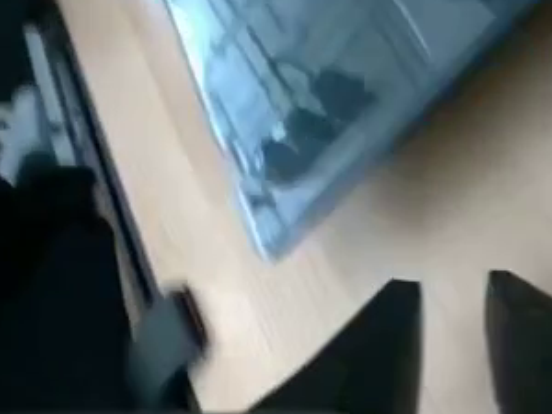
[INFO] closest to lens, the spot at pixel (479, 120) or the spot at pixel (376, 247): the spot at pixel (479, 120)
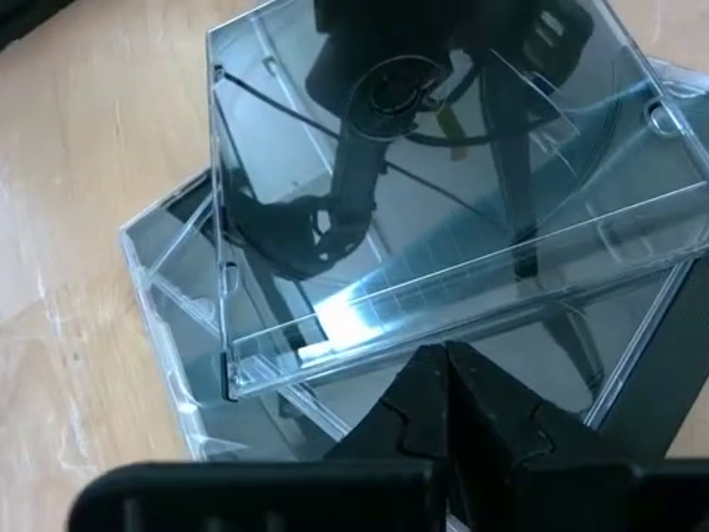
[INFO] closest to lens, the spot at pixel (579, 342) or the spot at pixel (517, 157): the spot at pixel (579, 342)
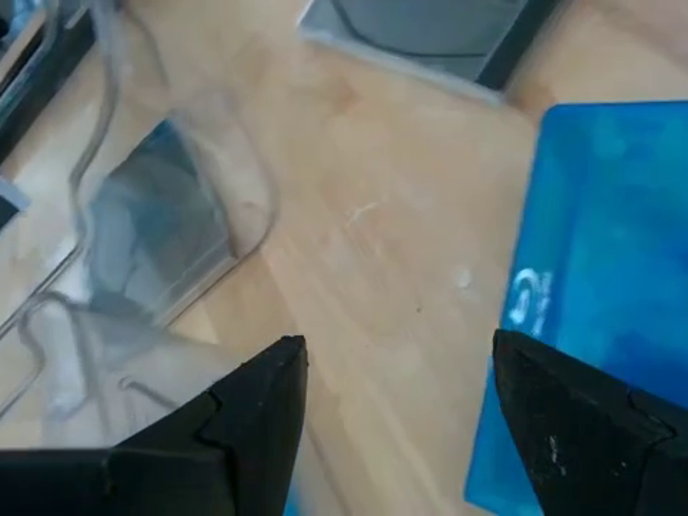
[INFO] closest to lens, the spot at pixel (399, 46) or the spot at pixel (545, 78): the spot at pixel (545, 78)
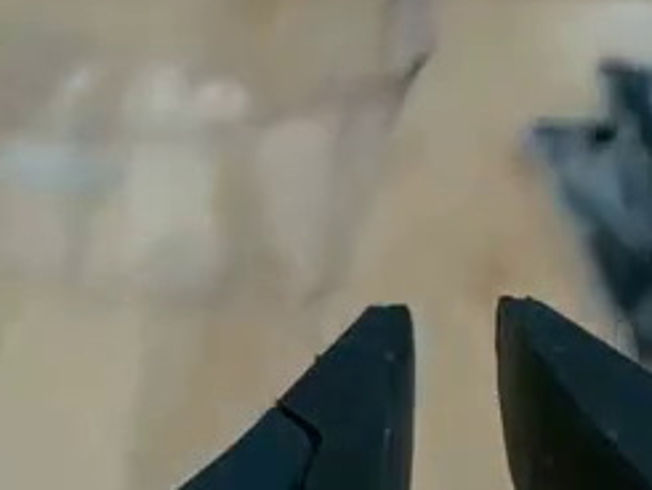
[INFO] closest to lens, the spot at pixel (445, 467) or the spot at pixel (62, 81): the spot at pixel (445, 467)
